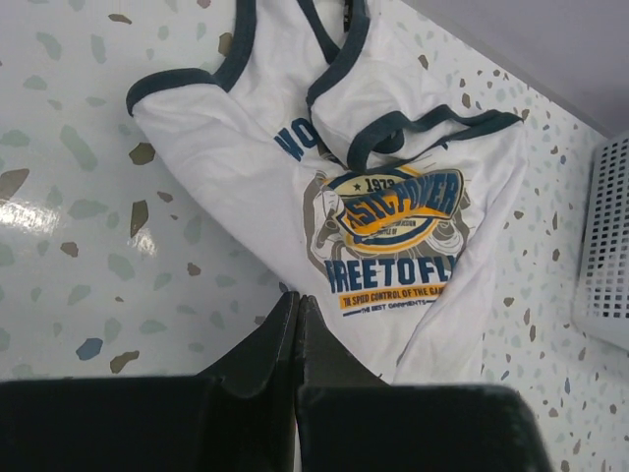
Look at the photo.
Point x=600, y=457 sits 52.6 cm from the camera.
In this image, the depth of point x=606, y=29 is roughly 43.2 cm.
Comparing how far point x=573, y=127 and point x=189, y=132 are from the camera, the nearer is point x=189, y=132.
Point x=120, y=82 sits 26.4 cm from the camera.
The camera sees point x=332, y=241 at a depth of 30.4 cm.
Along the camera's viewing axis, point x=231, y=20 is 30.7 cm out.
